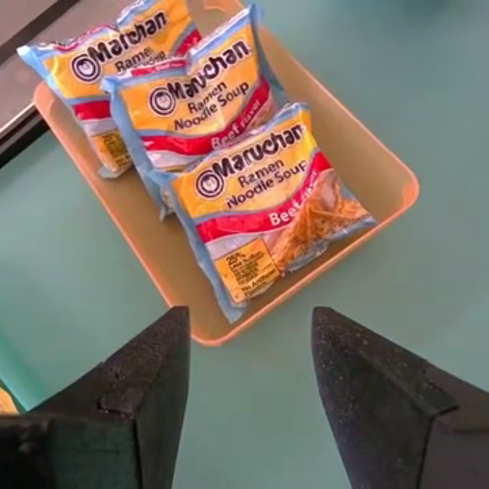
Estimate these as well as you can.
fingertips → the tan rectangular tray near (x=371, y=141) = 243 millimetres
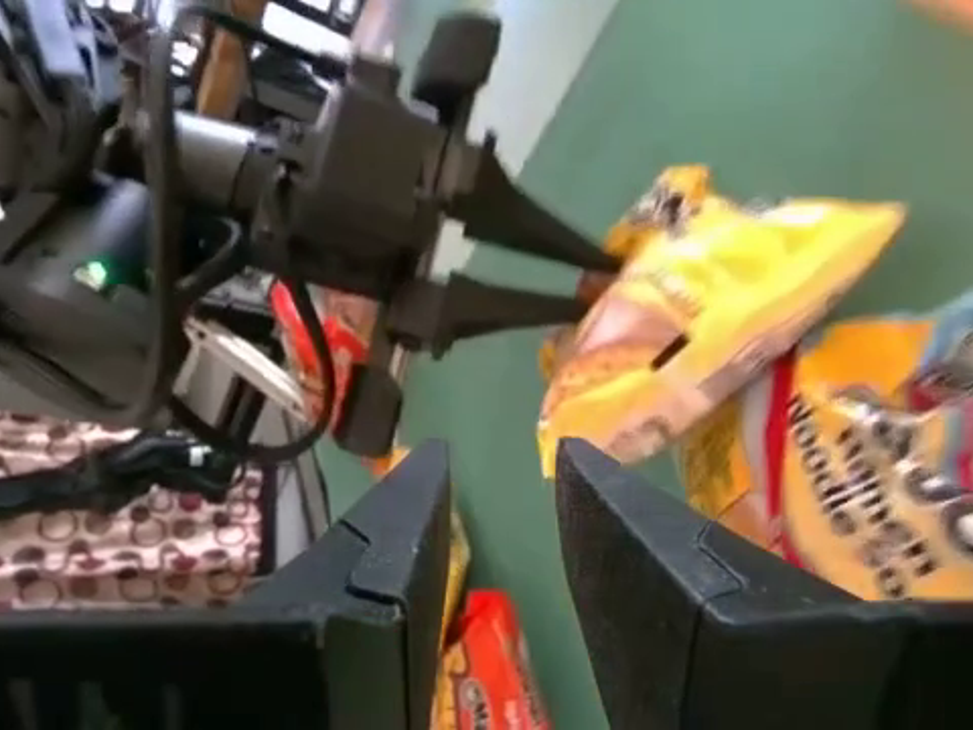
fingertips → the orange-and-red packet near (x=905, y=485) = 107 millimetres
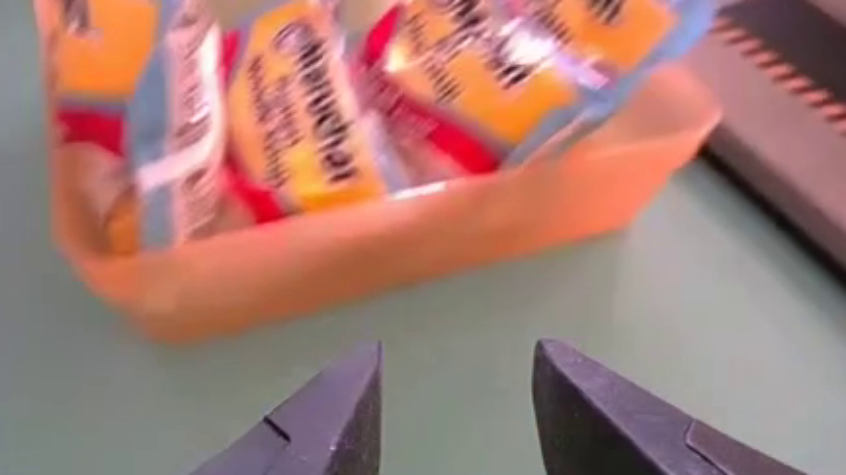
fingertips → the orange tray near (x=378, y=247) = 132 millimetres
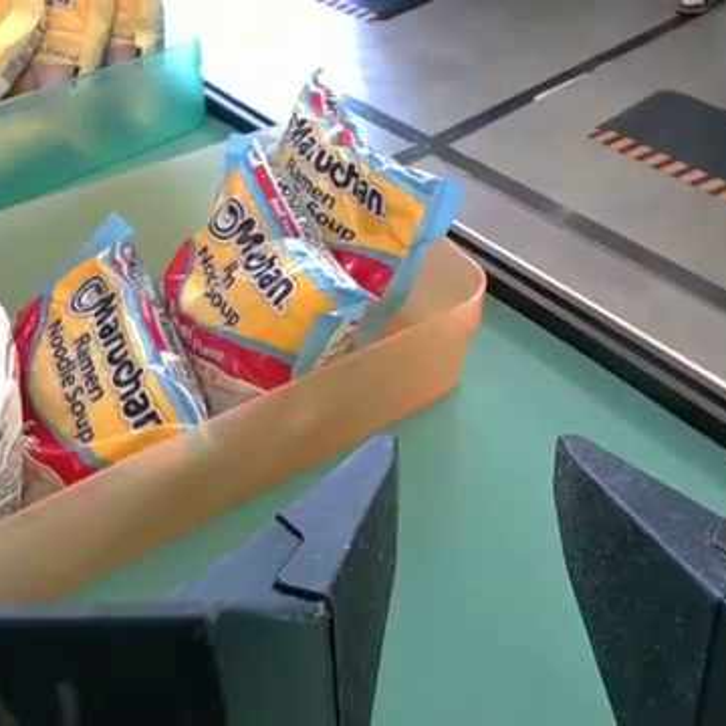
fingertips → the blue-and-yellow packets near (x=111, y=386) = 214 millimetres
